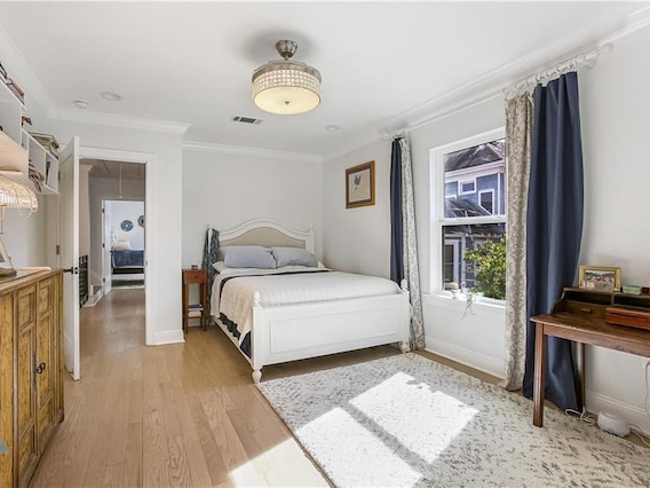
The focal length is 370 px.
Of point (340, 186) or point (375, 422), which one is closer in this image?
point (375, 422)

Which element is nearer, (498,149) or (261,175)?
(498,149)

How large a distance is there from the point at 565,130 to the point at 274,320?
8.30ft

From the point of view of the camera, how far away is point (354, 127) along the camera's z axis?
4287mm

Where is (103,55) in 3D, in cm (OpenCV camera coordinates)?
(-154, -131, 250)

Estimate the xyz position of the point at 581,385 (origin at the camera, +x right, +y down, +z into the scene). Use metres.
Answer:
(1.70, 0.94, 2.47)

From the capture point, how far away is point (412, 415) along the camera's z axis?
7.95 feet

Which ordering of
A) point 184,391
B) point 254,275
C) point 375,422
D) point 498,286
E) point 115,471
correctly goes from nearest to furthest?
1. point 115,471
2. point 375,422
3. point 184,391
4. point 498,286
5. point 254,275

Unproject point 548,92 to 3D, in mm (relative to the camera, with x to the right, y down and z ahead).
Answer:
(1554, -1055, 2584)

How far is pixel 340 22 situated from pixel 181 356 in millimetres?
3187

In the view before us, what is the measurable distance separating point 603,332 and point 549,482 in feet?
2.63

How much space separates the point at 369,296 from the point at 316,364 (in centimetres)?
81

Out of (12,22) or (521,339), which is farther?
(521,339)

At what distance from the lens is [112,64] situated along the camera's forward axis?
2638mm

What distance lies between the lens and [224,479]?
5.84ft

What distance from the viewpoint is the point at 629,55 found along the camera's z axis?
228 cm

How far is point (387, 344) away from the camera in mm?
3807

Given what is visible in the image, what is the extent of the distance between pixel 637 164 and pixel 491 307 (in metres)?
1.44

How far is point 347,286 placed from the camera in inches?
135

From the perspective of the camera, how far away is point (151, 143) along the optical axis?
13.1ft

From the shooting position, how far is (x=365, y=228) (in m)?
4.72

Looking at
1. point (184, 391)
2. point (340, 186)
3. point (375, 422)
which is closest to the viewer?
point (375, 422)

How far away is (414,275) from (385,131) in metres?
1.69
